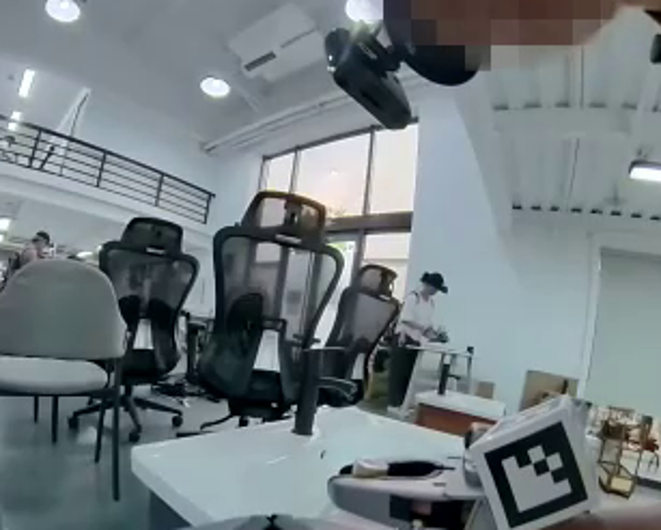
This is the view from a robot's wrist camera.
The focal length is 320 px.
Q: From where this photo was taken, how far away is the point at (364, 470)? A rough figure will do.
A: 24 cm
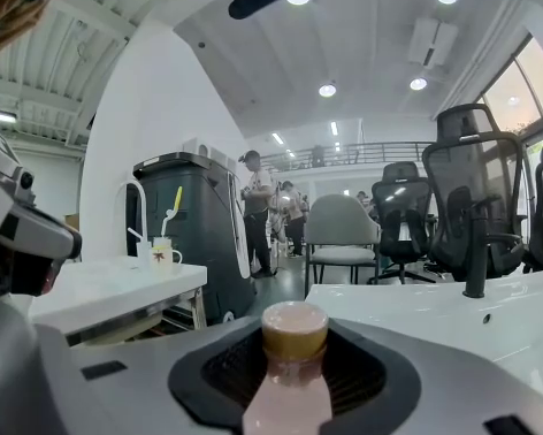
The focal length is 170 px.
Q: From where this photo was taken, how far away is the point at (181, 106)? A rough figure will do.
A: 225 cm
